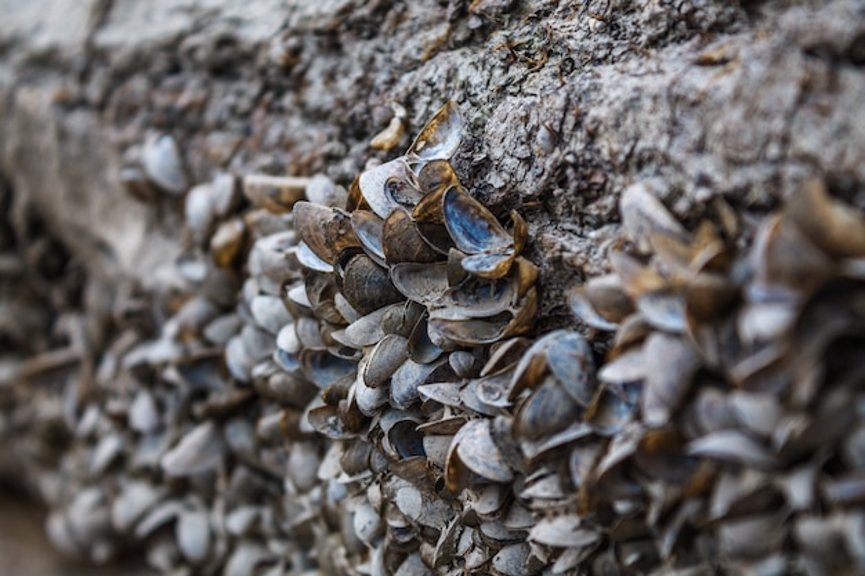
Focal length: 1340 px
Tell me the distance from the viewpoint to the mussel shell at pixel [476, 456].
41.0 centimetres
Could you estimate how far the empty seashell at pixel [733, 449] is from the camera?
34.0 centimetres
